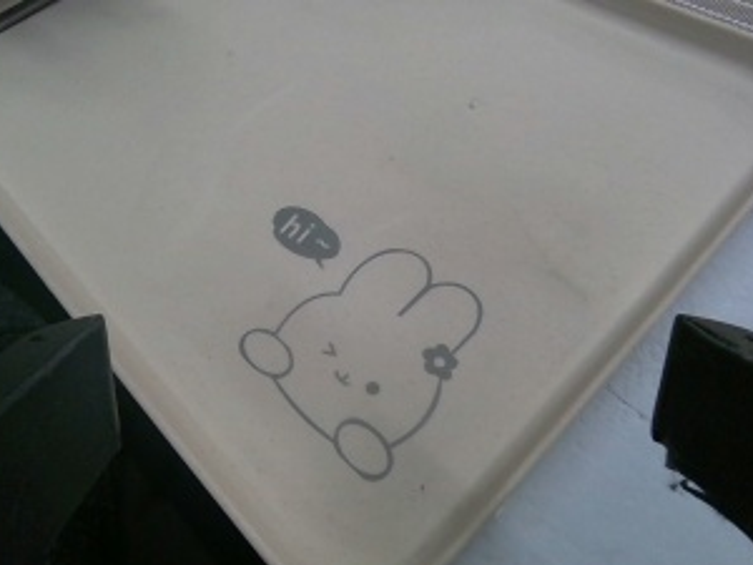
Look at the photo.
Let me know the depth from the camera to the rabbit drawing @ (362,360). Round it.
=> Depth: 18 centimeters.
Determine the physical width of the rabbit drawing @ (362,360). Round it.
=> I'd put it at 7 centimeters.
